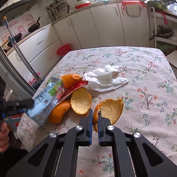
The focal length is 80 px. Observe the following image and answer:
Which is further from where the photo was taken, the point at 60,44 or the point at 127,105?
the point at 60,44

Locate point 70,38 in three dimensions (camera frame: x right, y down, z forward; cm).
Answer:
(-31.9, -85.4, 122.7)

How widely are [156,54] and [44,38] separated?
4.731 feet

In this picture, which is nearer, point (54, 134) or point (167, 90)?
point (54, 134)

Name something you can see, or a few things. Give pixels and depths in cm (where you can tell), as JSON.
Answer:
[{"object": "bench", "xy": [142, 95], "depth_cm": 15.9}, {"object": "pan", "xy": [163, 34]}, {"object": "red-lined bin", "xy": [62, 49], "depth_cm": 121.9}, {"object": "crumpled white tissue", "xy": [104, 79], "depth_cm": 21.0}, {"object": "red wrapper", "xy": [76, 88], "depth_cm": 20.9}, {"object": "orange chunk", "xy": [59, 111], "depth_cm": 17.7}]

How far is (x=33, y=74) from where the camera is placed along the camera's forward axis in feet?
2.189

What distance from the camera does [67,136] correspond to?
6.3cm

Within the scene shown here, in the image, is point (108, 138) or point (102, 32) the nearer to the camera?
point (108, 138)

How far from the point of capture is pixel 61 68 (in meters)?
0.355

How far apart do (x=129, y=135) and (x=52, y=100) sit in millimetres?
166

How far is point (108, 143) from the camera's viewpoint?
0.193 feet

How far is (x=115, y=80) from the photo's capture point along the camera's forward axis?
0.670ft

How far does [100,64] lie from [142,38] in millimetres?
990

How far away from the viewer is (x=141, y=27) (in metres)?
0.663

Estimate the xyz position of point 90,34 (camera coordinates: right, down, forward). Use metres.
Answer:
(0.014, -0.815, 1.067)

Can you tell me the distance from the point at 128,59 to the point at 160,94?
166 mm

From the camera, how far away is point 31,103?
14.7cm

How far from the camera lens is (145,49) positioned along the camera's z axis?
0.263 m
